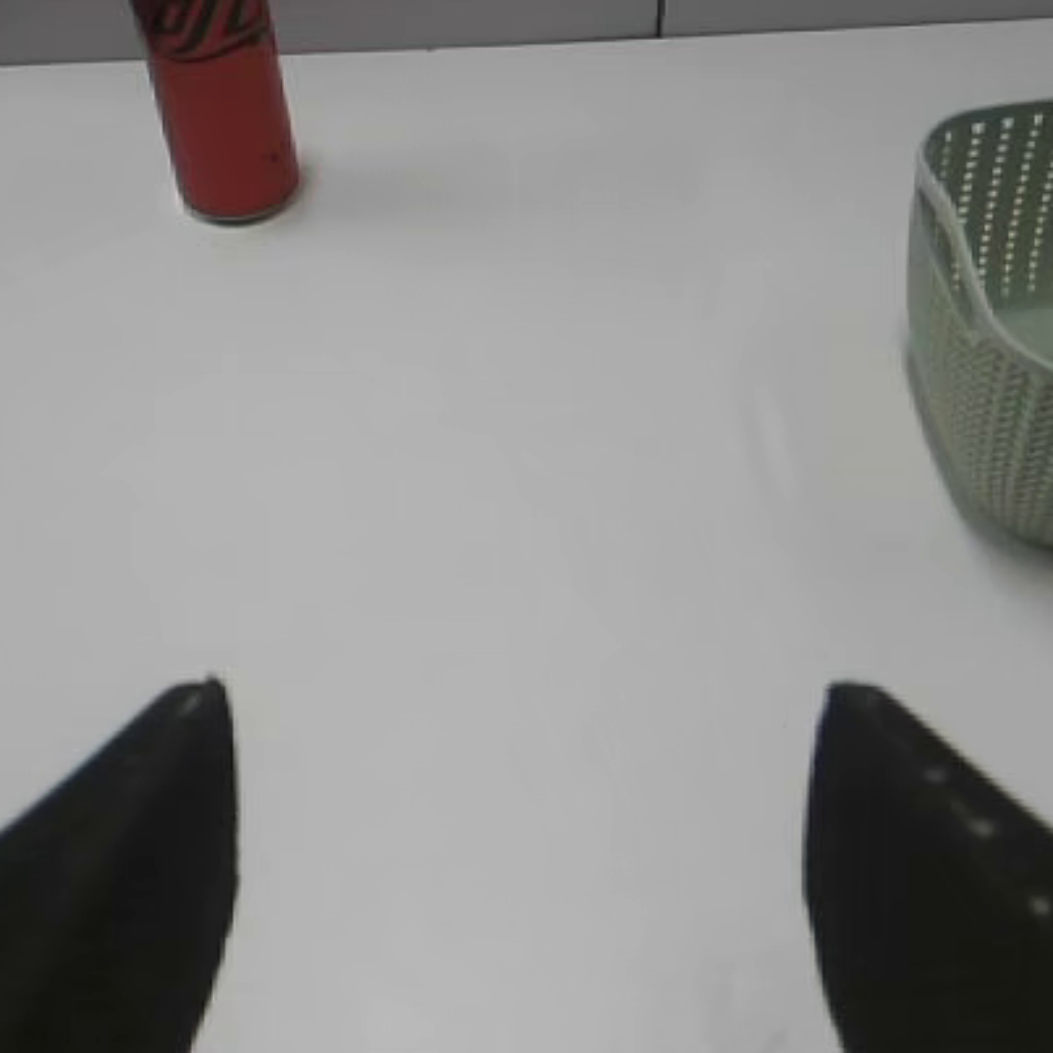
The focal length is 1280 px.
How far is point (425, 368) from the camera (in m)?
0.516
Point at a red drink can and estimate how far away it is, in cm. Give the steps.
Position in the image: (208, 43)
Opposite edges: (147, 57), (271, 26)
Span in the image = √((271 − 147)² + (57 − 26)²) = 128 px
Physical span ≈ 5.2 cm
Depth = focal length × physical span ÷ span in the image = 1280 × 5.2 ÷ 128 = 52.0 cm
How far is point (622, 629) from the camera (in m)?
0.428
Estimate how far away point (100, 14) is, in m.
0.661
